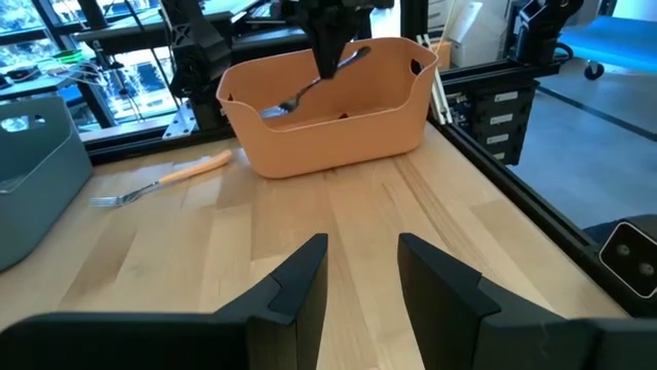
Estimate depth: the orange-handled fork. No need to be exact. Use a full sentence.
The orange-handled fork lies at roughly 47 cm from the camera.
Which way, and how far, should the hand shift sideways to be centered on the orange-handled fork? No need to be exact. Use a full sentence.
Relative to the jaws, the side-to-side position of the orange-handled fork is 25 cm to the left.
